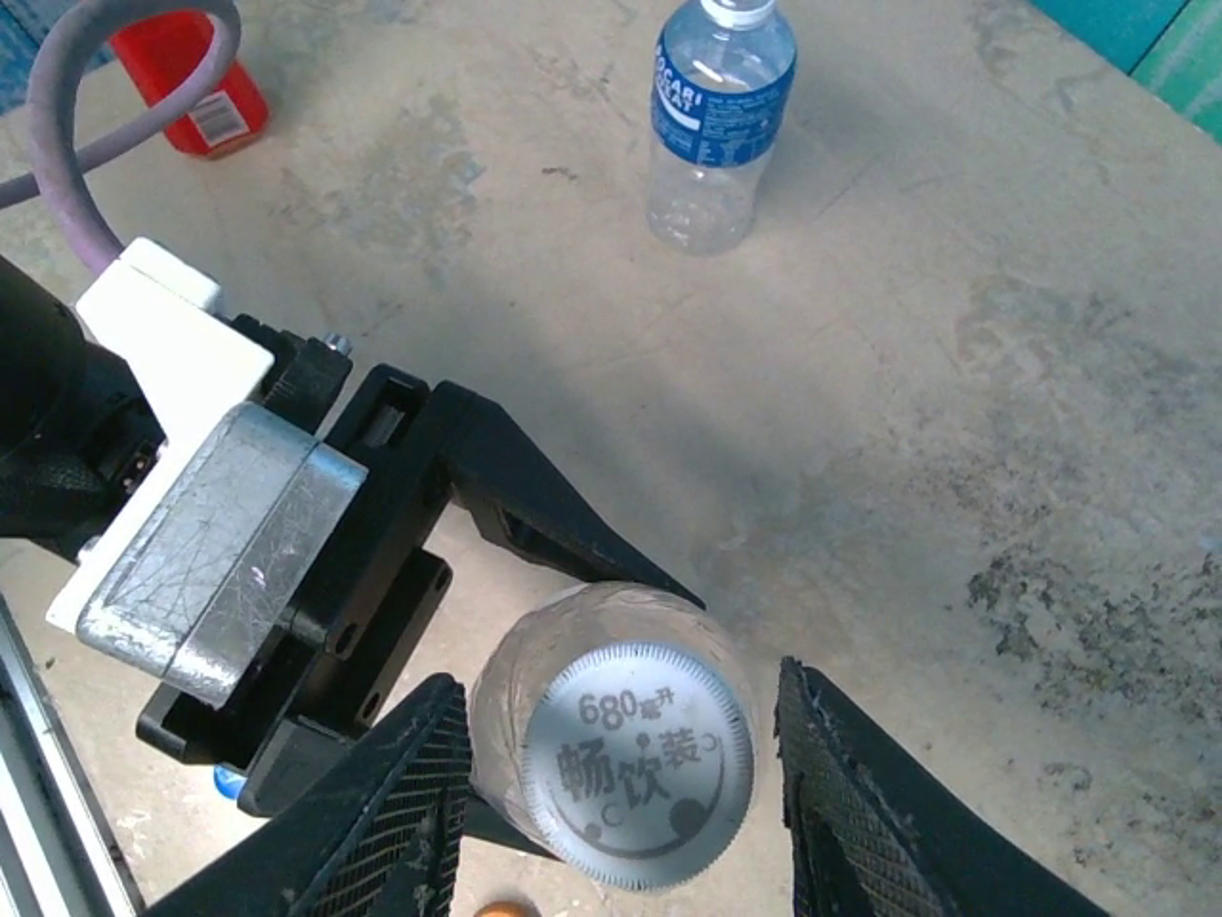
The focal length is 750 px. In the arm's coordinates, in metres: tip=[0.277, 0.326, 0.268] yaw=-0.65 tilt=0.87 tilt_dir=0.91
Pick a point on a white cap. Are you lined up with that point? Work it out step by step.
White cap: pixel (640, 763)
Going straight down, the gripper lands at: (622, 709)
Gap right in the picture ≈ 0.003 m
Gap up in the picture ≈ -0.007 m
Picture right, in the arm's axes = (cos(yaw), sin(yaw)) = (cos(-0.65), sin(-0.65)) = (0.796, -0.605)
Picture up, in the arm's axes = (-sin(yaw), cos(yaw)) = (0.605, 0.796)
Move = gap right × picture right + gap up × picture up = 0.003 × (0.796, -0.605) + (-0.007) × (0.605, 0.796) = (-0.002, -0.007) m
New position = tip + move = (0.277, 0.326) + (-0.002, -0.007) = (0.275, 0.319) m
Distance to move = √((-0.002)² + (-0.007)²) = 0.007 m
Lined up (within 0.02 m)? 0.007 < 0.02, so yes
